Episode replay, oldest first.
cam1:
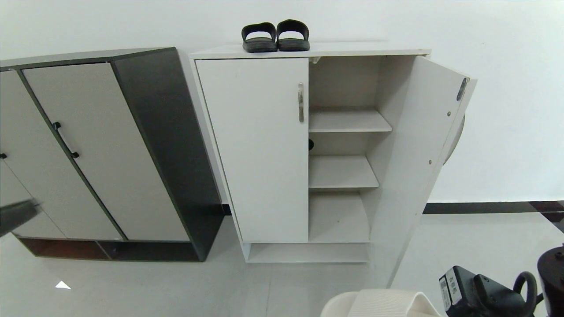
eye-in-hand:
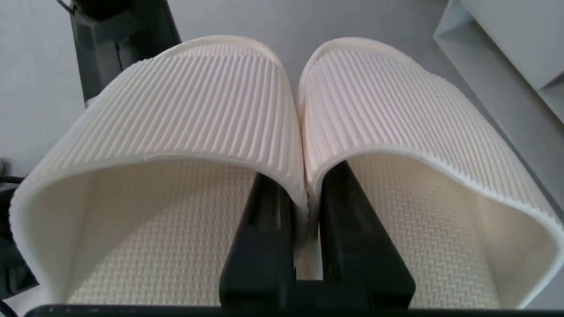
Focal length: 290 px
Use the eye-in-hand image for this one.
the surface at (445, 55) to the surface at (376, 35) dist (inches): 8
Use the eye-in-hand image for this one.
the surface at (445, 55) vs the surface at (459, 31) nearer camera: surface at (459, 31)
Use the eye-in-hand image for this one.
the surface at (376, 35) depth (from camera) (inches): 31
